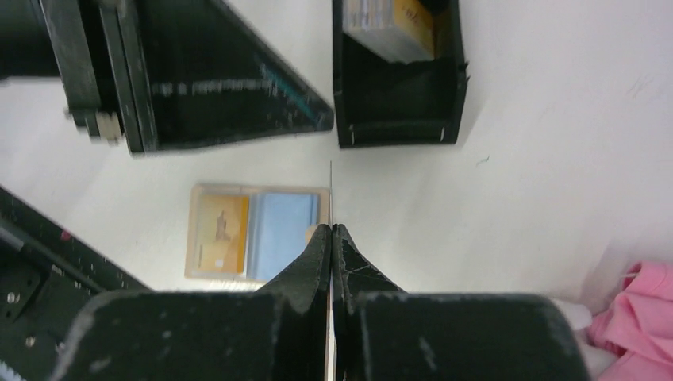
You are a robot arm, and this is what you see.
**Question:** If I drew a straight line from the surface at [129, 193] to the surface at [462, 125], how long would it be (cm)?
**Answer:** 39.0 centimetres

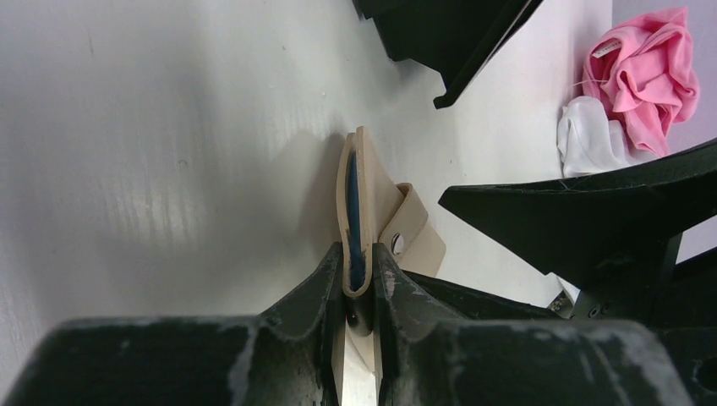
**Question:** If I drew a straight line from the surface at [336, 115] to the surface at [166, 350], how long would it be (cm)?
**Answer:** 13.9 centimetres

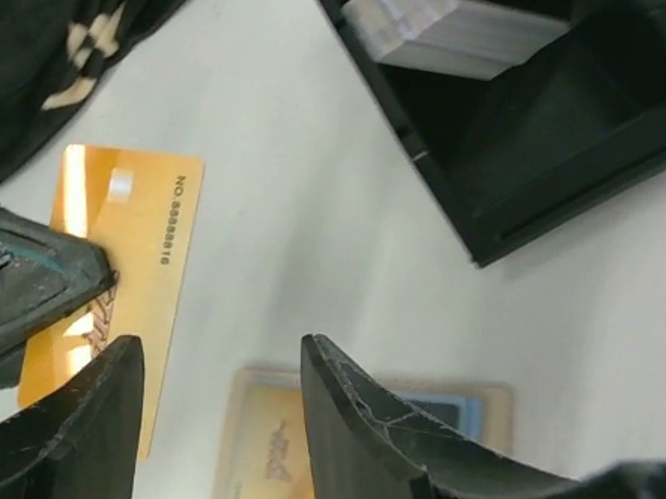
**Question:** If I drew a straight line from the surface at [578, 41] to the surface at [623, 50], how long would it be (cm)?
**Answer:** 5.0 centimetres

